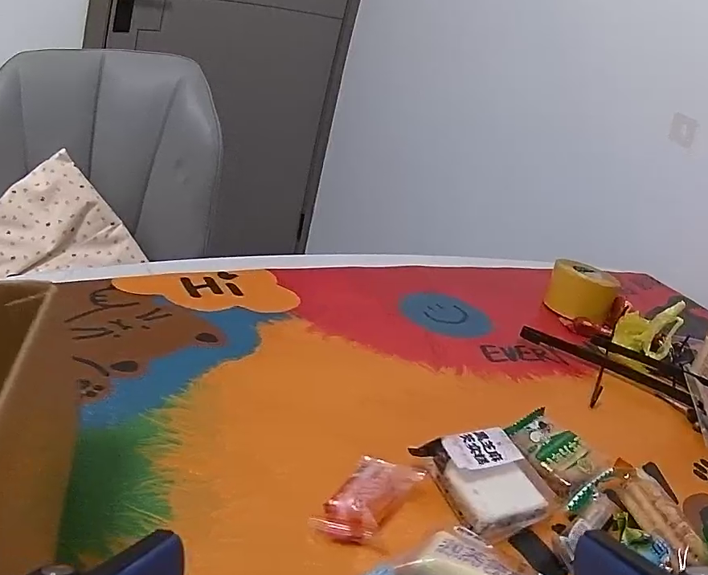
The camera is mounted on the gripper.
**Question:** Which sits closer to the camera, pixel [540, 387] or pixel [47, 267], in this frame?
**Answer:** pixel [540, 387]

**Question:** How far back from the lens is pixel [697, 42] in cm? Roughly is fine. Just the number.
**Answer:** 88

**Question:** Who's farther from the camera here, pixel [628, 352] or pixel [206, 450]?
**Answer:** pixel [628, 352]

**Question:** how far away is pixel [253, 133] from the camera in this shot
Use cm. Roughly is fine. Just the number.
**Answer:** 202

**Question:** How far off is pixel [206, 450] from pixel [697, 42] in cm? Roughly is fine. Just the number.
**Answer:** 104

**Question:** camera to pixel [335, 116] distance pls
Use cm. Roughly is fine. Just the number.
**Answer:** 208

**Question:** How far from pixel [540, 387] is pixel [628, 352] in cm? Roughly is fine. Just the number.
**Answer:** 15

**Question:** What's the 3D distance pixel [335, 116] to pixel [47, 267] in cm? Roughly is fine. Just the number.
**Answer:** 138

